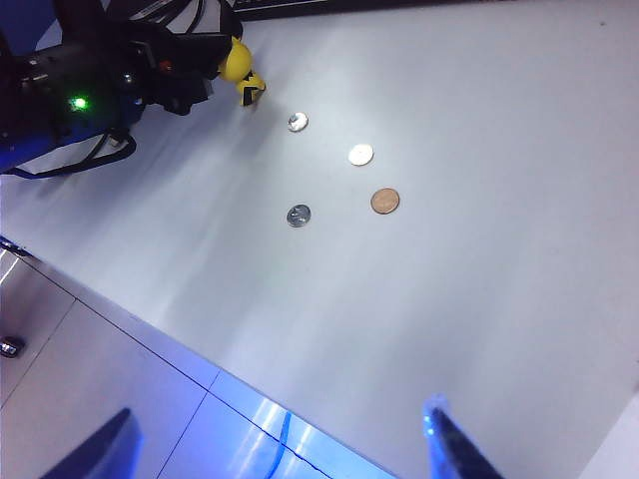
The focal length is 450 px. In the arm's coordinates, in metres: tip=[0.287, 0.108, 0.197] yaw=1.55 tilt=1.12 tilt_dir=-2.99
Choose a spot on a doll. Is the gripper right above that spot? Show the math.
Doll: pixel (237, 62)
Spot straight below the gripper: (425, 473)
Error right in the picture ≈ -0.115 m
Error up in the picture ≈ 0.296 m
Picture right, in the arm's axes = (cos(yaw), sin(yaw)) = (cos(1.55), sin(1.55)) = (0.021, 1.000)
Picture up, in the arm's axes = (-sin(yaw), cos(yaw)) = (-1.000, 0.021)
Move = error right · picture right + error up · picture up = -0.115 · (0.021, 1.000) + 0.296 · (-1.000, 0.021) = (-0.298, -0.109) m
Goal = tip + move = (0.287, 0.108) + (-0.298, -0.109) = (-0.011, -0.001) m
Length of the move = √((-0.298)² + (-0.109)²) = 0.317 m
Lined up (within 0.02 m)? 0.317 ≥ 0.02, so no
